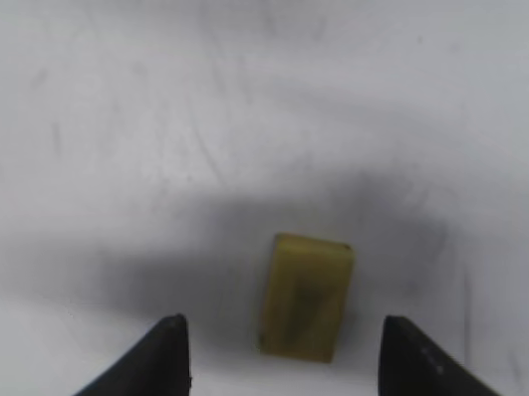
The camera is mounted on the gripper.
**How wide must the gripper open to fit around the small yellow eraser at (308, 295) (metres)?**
0.02

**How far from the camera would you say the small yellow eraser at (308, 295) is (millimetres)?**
129

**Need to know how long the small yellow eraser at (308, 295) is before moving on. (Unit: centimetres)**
3

